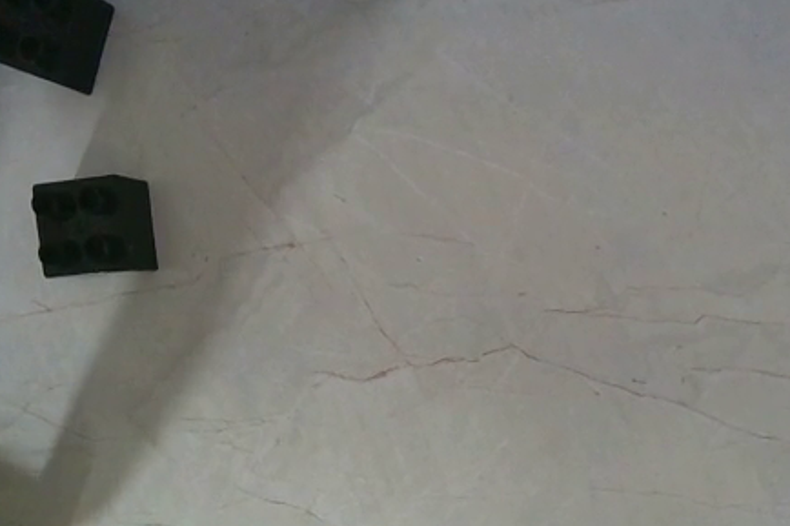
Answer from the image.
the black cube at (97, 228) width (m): 0.036
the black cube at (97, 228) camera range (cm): 23.3
